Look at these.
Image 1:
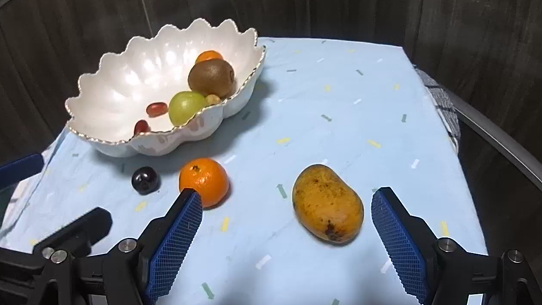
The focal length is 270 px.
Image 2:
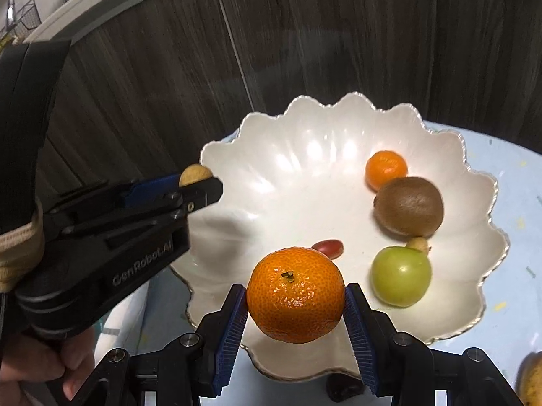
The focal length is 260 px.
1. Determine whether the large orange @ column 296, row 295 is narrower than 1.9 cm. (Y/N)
N
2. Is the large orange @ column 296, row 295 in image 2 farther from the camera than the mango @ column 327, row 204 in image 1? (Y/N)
N
